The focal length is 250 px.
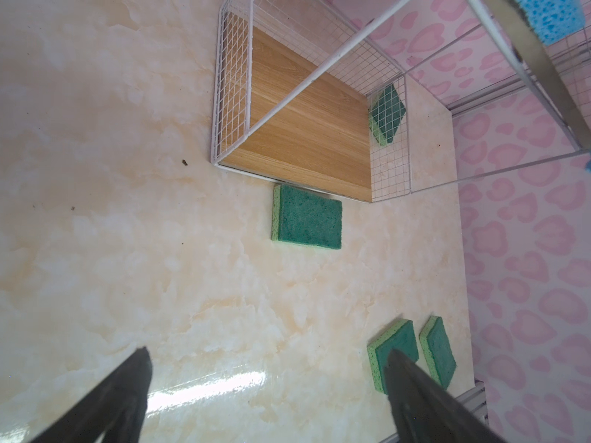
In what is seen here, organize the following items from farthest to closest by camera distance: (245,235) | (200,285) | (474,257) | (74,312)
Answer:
(474,257) → (245,235) → (200,285) → (74,312)

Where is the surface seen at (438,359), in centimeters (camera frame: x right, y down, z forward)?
(27.8, 25.5, 52.9)

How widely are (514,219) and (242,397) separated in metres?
0.780

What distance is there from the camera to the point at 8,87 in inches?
6.77

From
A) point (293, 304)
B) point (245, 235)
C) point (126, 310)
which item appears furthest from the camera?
point (293, 304)

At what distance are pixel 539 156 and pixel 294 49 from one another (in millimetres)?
680

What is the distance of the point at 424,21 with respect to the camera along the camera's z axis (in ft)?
1.828

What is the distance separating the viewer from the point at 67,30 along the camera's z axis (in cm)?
20.0

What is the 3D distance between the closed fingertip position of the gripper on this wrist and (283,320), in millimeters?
235

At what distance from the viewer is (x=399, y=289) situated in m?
0.504

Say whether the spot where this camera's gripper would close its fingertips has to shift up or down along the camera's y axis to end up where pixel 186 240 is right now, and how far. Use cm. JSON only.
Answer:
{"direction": "up", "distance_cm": 3.2}

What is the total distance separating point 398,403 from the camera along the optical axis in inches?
3.64

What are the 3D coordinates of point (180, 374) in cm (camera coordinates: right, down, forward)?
(-11.4, 14.1, 23.4)

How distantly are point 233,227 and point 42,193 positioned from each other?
173 mm

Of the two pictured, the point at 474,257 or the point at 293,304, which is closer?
the point at 293,304

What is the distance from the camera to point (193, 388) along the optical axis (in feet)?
0.788

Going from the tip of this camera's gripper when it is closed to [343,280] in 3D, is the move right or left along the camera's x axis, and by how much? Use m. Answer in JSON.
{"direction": "right", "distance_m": 0.084}

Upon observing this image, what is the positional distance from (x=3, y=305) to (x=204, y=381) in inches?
7.04

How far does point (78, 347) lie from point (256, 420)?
20.1cm

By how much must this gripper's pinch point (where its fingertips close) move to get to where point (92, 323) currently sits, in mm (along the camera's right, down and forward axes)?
(-161, 31, 98)

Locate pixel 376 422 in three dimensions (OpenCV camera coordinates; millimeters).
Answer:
(128, 302, 417)

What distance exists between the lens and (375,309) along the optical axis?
17.68 inches

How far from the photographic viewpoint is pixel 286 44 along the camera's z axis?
1.236 feet

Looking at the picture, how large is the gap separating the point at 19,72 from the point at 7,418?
9.78 inches

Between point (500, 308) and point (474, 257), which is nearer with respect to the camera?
point (500, 308)

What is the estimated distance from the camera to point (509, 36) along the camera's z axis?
138mm

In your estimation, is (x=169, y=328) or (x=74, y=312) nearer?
(x=74, y=312)
